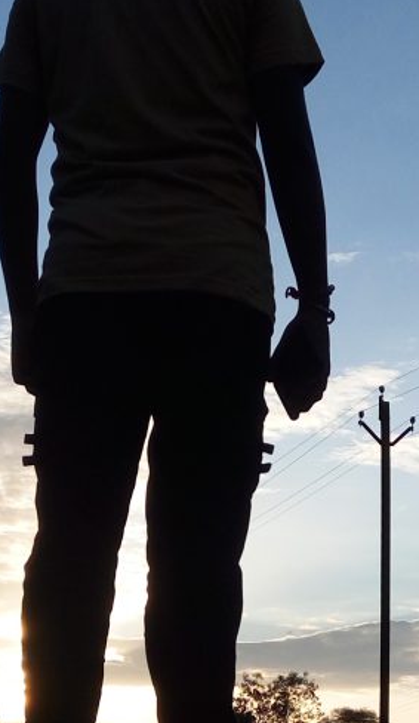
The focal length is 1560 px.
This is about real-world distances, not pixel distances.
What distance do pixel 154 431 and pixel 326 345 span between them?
43 cm

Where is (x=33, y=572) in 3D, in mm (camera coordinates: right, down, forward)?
(-373, 446, 3305)

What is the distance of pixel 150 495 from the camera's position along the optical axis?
3.32 metres

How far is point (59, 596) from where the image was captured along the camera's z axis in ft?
10.6

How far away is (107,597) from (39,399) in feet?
1.46

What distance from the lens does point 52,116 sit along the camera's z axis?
355 centimetres

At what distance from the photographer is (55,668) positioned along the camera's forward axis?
10.6ft

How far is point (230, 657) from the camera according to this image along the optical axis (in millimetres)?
3336

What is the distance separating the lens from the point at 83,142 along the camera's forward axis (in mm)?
3411

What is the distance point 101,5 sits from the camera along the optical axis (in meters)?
3.48

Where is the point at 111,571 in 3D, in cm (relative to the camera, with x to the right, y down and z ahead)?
(-21, 44, 329)

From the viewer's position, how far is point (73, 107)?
3457 mm

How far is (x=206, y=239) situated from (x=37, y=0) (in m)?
0.79

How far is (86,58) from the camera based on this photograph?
347cm

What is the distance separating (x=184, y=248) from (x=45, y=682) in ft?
3.10

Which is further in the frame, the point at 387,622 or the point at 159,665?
the point at 387,622

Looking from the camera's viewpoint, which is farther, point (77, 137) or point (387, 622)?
point (387, 622)

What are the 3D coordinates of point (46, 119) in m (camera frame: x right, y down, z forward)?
(-0.38, -0.57, 3.65)

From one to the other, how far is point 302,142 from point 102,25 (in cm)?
52

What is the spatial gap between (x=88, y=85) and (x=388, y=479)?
4252 cm
